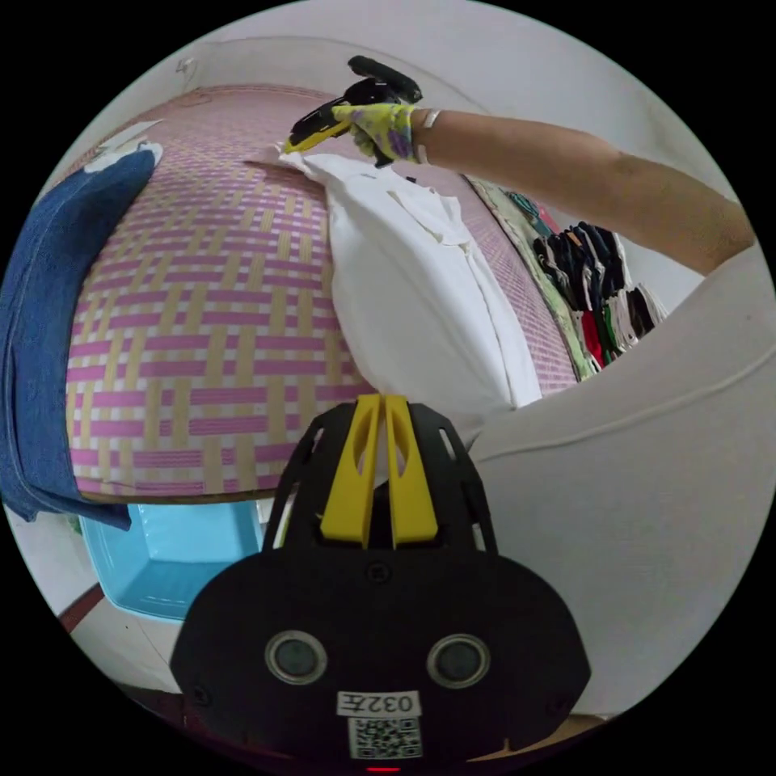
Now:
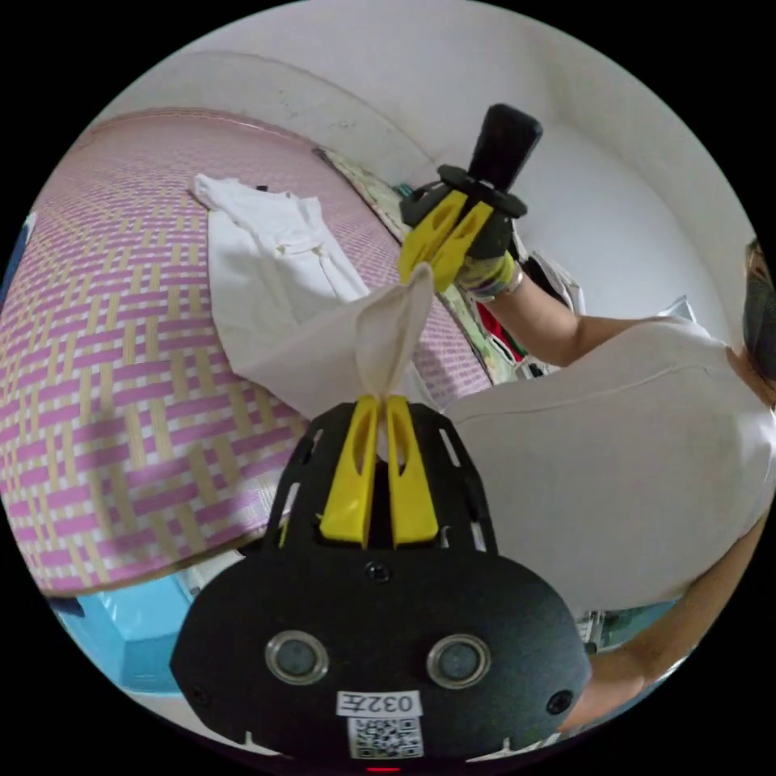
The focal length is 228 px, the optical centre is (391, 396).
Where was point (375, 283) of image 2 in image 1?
[505, 286]
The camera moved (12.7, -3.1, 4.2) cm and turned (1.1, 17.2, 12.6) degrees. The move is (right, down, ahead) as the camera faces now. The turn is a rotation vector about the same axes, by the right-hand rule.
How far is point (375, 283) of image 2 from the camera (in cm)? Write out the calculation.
Same point in image 1: (505, 286)
Lens distortion: too large to triangulate
Depth ≈ 63.5 cm
